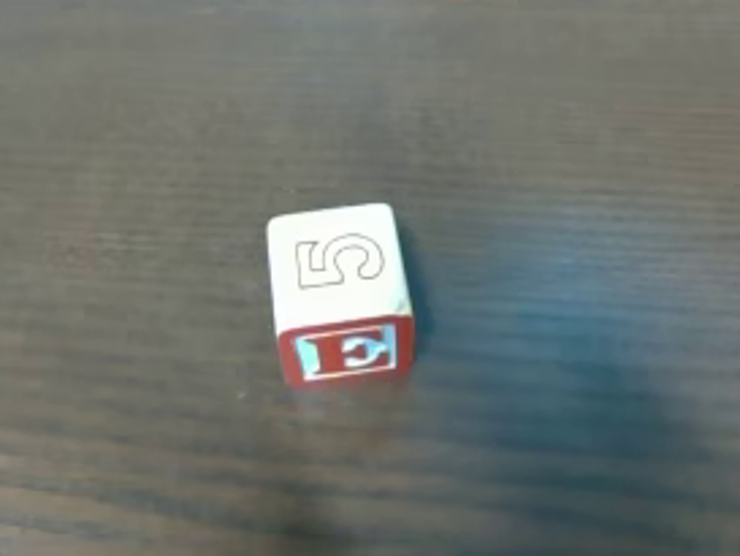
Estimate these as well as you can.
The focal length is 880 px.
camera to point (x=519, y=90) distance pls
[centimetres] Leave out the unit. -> 26.7
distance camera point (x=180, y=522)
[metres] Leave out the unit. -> 0.200
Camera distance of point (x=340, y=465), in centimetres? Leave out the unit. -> 20.6
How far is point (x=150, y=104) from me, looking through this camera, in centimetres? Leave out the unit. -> 26.6
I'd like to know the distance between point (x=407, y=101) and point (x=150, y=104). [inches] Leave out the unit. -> 3.1
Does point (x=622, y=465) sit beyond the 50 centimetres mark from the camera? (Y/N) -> N.
